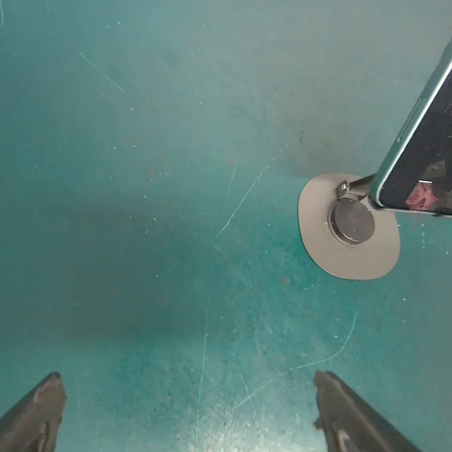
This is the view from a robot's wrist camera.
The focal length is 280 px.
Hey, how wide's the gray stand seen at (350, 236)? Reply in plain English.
The breadth of the gray stand seen at (350, 236) is about 0.081 metres.
